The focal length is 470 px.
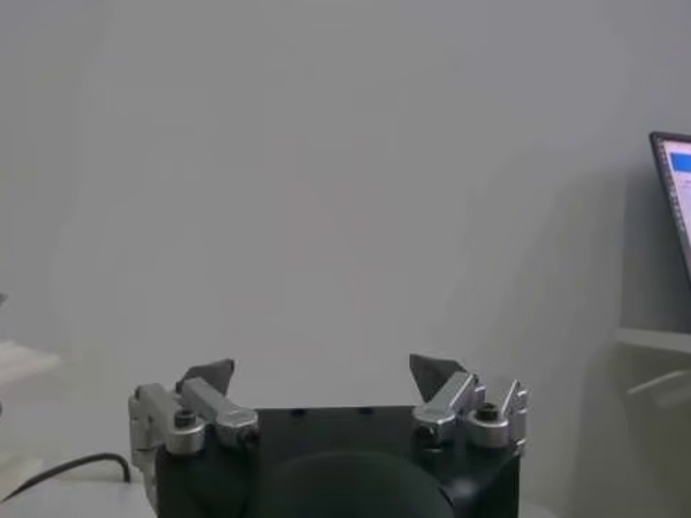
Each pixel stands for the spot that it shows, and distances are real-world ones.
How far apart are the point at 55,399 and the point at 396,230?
1.496 feet

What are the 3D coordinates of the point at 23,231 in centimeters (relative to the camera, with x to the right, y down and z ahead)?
(-37.2, -3.2, 50.6)

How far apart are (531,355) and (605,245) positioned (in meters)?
0.184

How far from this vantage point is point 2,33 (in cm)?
51.5

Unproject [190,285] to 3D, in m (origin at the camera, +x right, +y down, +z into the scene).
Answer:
(-0.185, 0.031, 0.541)

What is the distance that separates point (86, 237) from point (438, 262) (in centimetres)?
43.1

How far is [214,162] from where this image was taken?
0.551 meters

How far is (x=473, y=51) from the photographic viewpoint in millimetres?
633

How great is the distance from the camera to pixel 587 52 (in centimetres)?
66.7

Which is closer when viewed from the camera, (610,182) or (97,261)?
(97,261)

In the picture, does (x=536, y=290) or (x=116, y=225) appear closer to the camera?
(x=116, y=225)

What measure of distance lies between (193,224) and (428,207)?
296 mm

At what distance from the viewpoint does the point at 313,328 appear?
0.572m

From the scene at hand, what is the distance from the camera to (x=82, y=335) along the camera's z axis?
51.6cm

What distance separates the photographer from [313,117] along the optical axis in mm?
581

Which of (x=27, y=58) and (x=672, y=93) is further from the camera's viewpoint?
(x=672, y=93)

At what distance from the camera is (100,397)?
0.519 metres

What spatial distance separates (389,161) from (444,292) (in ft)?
0.598

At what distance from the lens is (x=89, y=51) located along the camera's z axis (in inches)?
20.85

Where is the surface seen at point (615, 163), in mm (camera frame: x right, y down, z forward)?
(372, -131, 667)

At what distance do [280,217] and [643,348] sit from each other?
52.0cm
